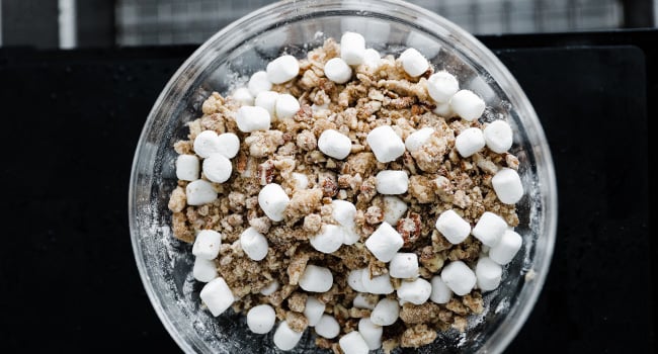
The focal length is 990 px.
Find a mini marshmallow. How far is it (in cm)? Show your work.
Position in the image: (385, 242)
Edge pixels: (379, 259), (390, 225)
Apparent size = √((390 - 379)² + (259 - 225)²) = 36 px
Actual size ≈ 1.4 cm
Depth = focal length · actual size / apparent size = 990 · 1.4 / 36 = 38.5 cm
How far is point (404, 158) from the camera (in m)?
0.39
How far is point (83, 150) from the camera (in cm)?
48.4
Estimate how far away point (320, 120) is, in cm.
39.8
